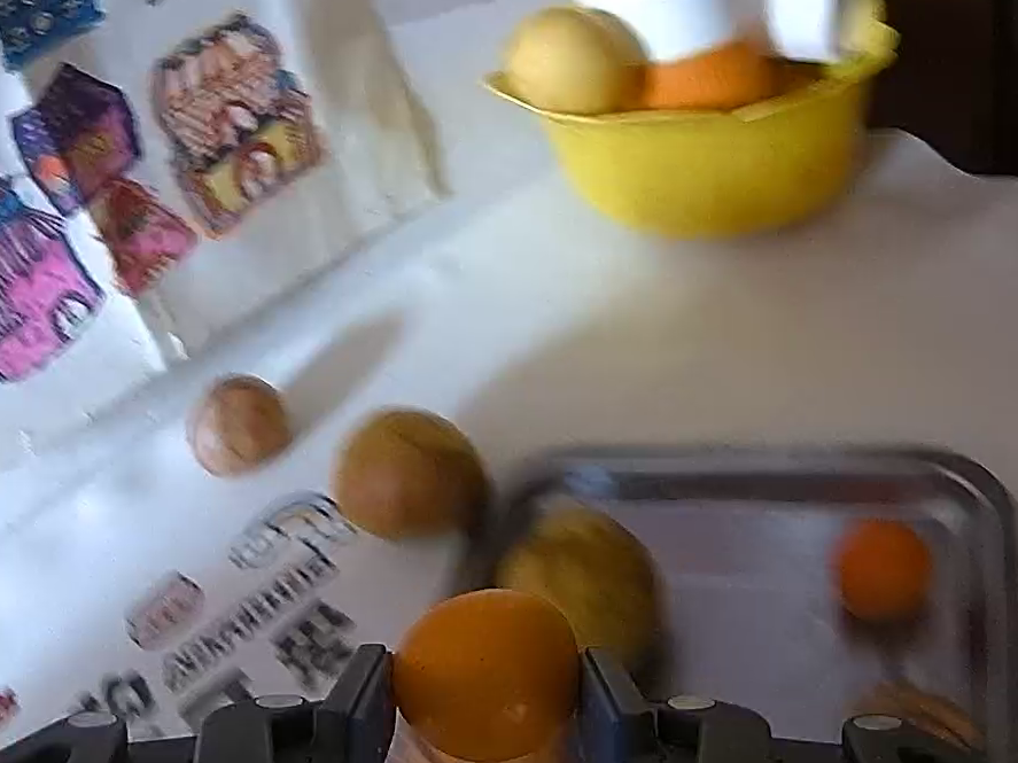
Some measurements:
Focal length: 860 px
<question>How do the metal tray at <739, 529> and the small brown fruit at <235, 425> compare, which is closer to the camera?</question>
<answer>The metal tray is nearer.</answer>
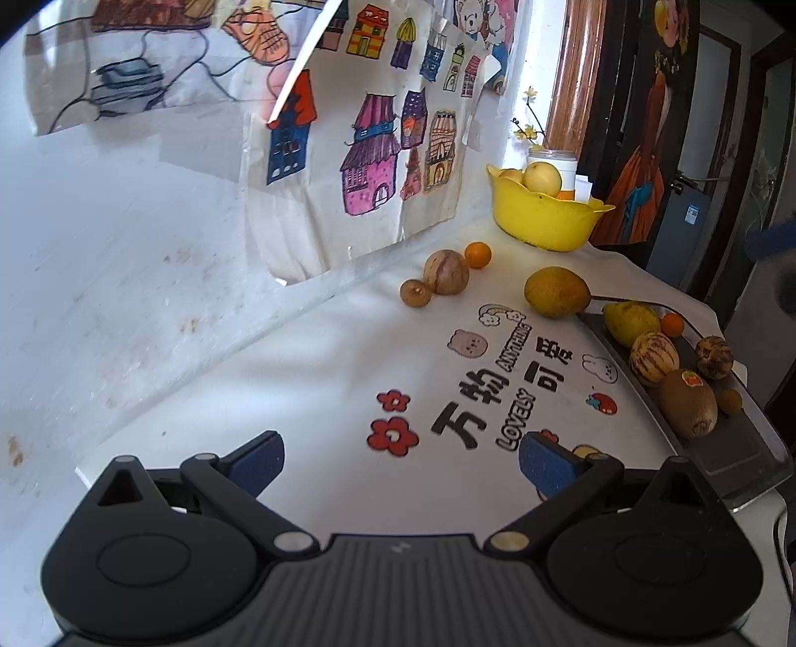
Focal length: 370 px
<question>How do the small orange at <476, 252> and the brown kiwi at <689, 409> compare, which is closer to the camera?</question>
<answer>The brown kiwi is nearer.</answer>
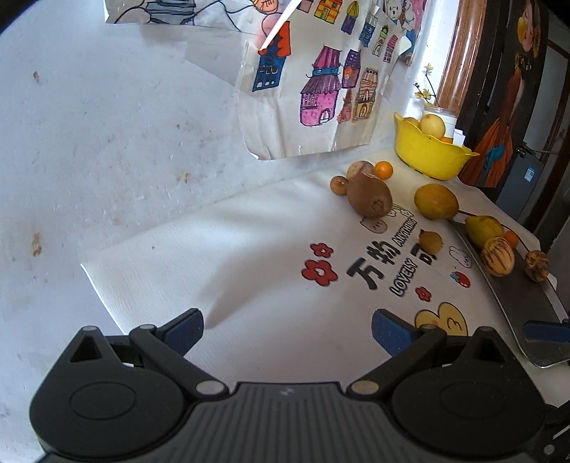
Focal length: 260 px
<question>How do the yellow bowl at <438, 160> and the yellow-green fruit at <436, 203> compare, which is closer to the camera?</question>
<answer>The yellow-green fruit is nearer.</answer>
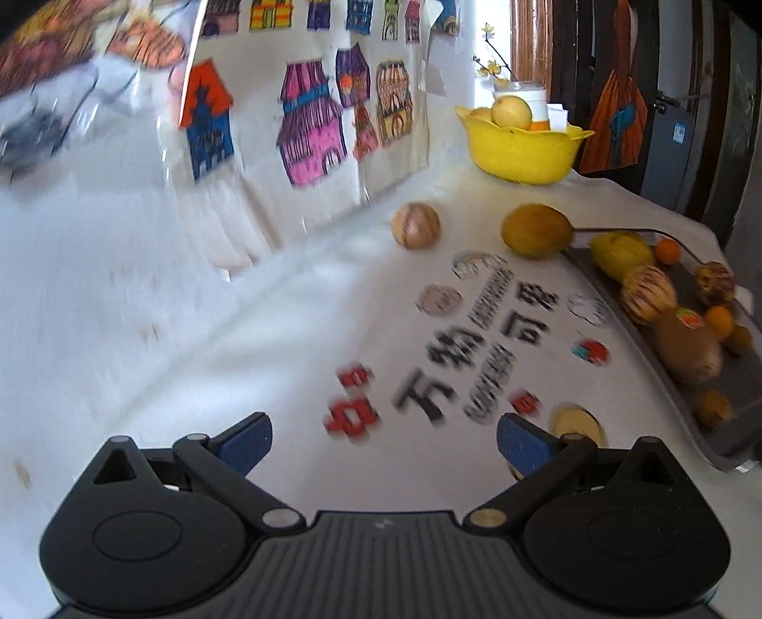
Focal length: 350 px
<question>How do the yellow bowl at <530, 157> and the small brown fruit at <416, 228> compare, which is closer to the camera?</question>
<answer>The small brown fruit is nearer.</answer>
